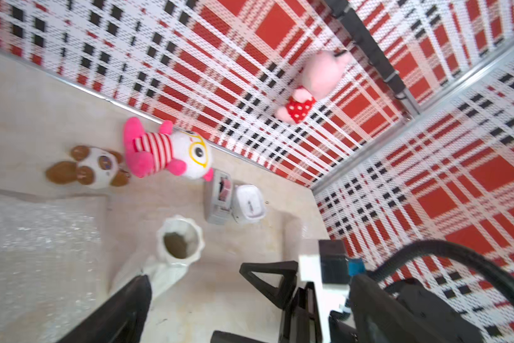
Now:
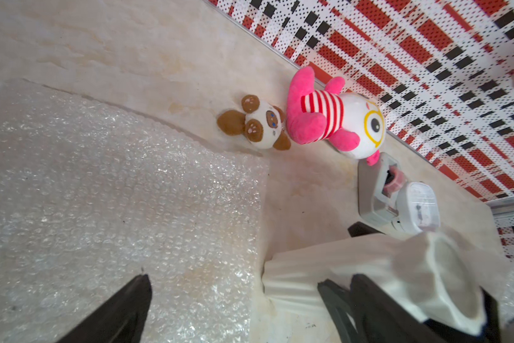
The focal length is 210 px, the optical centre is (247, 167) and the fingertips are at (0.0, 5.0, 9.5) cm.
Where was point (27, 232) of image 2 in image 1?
out of view
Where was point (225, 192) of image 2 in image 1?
[56, 236]
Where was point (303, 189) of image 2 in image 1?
[149, 214]
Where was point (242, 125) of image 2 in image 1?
[74, 173]
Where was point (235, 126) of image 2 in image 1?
[66, 175]
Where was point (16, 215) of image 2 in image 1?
out of view
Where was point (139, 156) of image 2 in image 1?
out of view
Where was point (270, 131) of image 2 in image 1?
[103, 172]
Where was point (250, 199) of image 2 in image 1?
[87, 235]
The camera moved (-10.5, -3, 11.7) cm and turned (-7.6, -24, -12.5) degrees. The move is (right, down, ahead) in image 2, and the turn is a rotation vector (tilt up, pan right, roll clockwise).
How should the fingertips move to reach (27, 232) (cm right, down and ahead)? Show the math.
Same point in image 1: out of view, so can't triangulate
Depth ≈ 18.9 cm
Right of the camera ≈ -19.9 cm
Down from the camera ≈ 5.5 cm
Offset = (right, down, depth) - fingertips = (-19.9, 5.5, 18.9) - (0.0, 5.0, 9.5) = (-19.9, 0.5, 9.4) cm
Would closing now pinch that exact spot? no
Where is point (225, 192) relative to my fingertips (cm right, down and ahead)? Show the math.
Same point in image 1: (56, 236)
Lens distortion: small
Without the rotation = (56, 236) rotated by (7.6, 24, 12.5) degrees = (175, 170)
Shift in x = 175 - 225 = -50 px
Pixels from centre = 175 - 247 = -72 px
Depth = (focal length · move right - pixels from centre · move ahead) / shift = (210 · (-10.5) - (-72) · 11.7) / (-50) = (-2205 - (-842.4)) / (-50) = -1362.6 / (-50) = 27.3 cm
Right of the camera = (x - centre x) · depth / focal length = (225 - 247) · 27.3 / 210 = -2.9 cm
Down from the camera = (y - centre y) · depth / focal length = (192 - 167) · 27.3 / 210 = 3.2 cm
Offset = (right, down, depth) - fingertips = (-2.9, 3.2, 27.3) - (0.0, 5.0, 9.5) = (-2.9, -1.8, 17.8) cm
Would closing now pinch that exact spot? no
